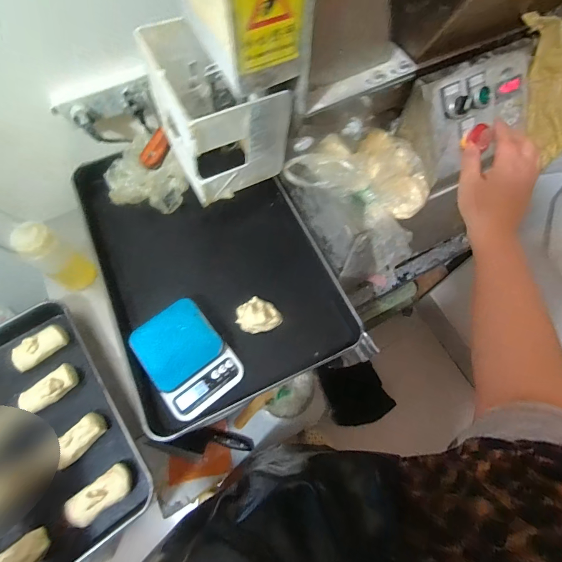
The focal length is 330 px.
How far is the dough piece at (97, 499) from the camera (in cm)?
51.3
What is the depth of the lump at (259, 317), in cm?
60.9
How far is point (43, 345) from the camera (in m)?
0.570
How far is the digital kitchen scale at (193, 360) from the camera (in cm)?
58.5
